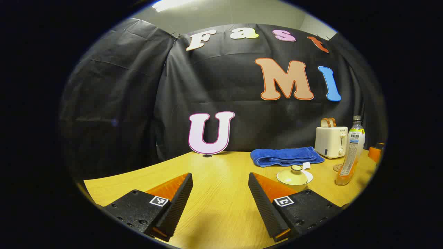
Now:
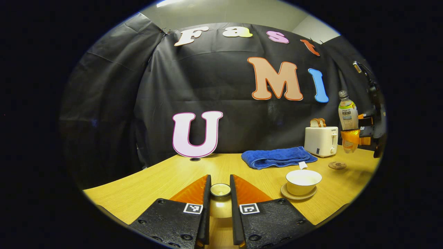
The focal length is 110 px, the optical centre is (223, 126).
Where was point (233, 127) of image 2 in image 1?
[244, 126]
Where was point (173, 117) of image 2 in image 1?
[190, 118]
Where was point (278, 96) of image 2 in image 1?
[287, 96]
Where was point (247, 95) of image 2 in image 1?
[256, 96]
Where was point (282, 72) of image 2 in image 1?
[291, 71]
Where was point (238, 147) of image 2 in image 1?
[250, 146]
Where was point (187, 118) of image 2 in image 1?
[202, 118]
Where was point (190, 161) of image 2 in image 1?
[202, 157]
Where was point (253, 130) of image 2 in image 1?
[264, 129]
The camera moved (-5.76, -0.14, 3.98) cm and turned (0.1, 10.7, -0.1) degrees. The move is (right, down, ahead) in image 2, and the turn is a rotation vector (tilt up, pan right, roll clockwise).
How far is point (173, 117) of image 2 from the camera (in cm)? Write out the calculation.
Same point in image 1: (190, 118)
Lens distortion: small
Corrected for the turn = (190, 118) rotated by (-0.1, -10.7, 0.1) degrees = (166, 117)
Disparity in x = 166 - 173 = -7 px, too small to triangulate
Depth ≈ 73.6 cm
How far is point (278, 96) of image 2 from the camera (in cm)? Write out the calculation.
Same point in image 1: (287, 96)
Lens distortion: too large to triangulate
Depth ≈ 62.6 cm
